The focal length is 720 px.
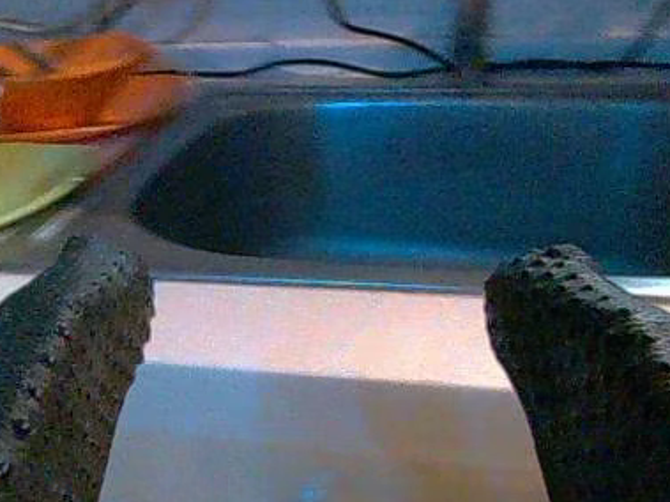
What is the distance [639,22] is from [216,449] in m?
0.604

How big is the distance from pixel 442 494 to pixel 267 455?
68mm

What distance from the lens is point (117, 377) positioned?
0.089m

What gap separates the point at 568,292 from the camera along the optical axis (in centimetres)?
9.0

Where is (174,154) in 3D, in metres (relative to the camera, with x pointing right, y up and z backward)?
(-0.124, 0.074, -0.532)

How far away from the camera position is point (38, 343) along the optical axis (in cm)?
6.9

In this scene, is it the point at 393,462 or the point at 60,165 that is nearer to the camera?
the point at 393,462

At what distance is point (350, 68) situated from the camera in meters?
0.723

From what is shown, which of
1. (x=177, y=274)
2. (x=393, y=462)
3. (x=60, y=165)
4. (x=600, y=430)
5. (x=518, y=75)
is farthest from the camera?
(x=518, y=75)

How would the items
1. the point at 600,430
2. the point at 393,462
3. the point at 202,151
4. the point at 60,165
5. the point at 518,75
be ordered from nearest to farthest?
the point at 600,430 < the point at 393,462 < the point at 60,165 < the point at 202,151 < the point at 518,75

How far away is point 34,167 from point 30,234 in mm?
105

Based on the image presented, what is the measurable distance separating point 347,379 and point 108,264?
17.8 cm

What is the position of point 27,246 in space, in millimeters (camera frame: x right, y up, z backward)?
(-162, 2, -359)

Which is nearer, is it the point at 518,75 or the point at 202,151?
the point at 202,151

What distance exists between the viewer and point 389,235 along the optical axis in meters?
0.693

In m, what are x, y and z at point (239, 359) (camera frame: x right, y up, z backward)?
(-0.037, -0.041, -0.272)

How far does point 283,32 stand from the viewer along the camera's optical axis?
728 mm

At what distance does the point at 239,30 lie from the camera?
732 mm

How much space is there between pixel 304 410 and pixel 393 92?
0.459m

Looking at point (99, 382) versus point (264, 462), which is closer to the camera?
point (99, 382)

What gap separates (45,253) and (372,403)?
0.192 meters

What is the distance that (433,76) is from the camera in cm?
70.5

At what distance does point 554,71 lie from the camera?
70.3cm
